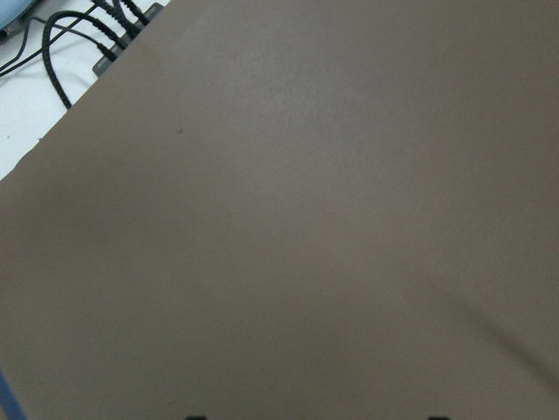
(1) Estimate the camera's range to point (113, 356). (Unit: millimetres)
Solution: 232
(2) Measure how much further back point (37, 82) is relative to point (211, 279). (Unit: millimetres)
Solution: 199
(3) I'd like the distance from the camera to point (291, 242). (Unit: millimetres)
Solution: 226
(4) At what distance from the camera does point (239, 220) appear? (Unit: millimetres)
Solution: 236
